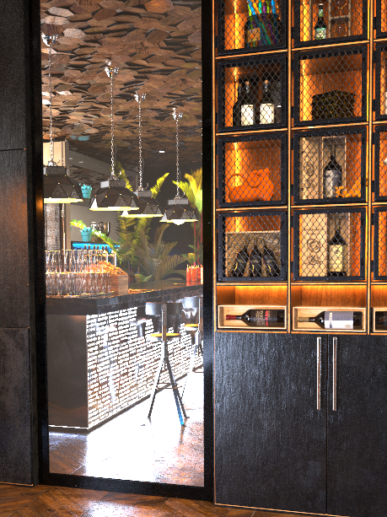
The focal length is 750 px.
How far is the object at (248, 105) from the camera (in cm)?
441.6
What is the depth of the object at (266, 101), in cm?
439.1
